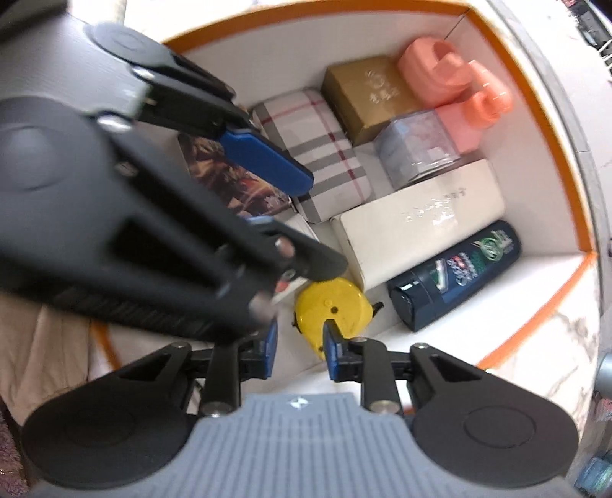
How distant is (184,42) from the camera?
110 mm

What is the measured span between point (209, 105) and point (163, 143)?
11.7cm

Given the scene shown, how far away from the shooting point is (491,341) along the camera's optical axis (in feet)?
0.413

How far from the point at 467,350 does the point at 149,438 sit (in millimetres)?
149

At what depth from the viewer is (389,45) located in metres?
0.172

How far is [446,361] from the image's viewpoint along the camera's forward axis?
77 millimetres

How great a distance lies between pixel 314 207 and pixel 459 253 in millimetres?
124

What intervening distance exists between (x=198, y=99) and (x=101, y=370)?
24.2cm

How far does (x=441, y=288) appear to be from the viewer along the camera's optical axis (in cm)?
20.2

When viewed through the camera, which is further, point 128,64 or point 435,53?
point 435,53

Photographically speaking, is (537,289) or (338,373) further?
(537,289)

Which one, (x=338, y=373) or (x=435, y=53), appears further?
(x=435, y=53)

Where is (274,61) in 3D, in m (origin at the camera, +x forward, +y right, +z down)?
(0.159, -0.018, -0.132)

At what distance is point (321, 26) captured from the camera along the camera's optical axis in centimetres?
13.5

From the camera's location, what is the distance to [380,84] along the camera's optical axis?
19.0 cm

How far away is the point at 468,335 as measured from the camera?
0.147m

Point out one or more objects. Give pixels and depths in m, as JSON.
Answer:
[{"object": "yellow tape measure", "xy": [333, 307], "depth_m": 0.206}]

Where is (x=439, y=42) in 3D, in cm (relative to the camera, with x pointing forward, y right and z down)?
(16.7, 11.5, -17.9)
